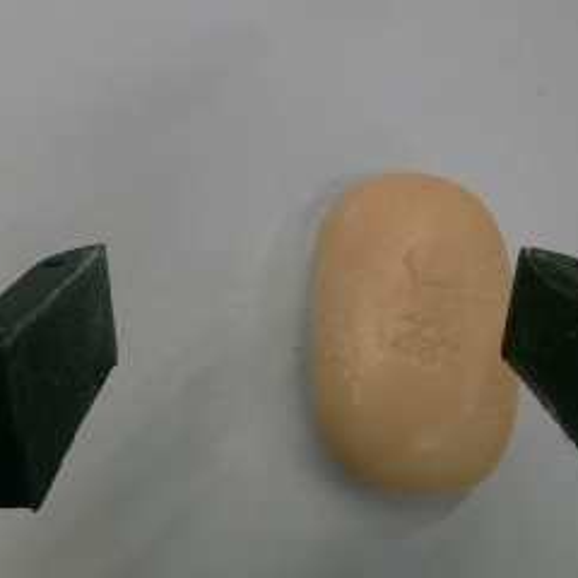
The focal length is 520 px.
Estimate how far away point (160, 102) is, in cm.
18.5
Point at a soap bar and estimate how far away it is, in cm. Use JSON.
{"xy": [410, 328], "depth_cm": 13.7}
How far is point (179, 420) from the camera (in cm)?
15.3
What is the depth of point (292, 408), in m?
0.155
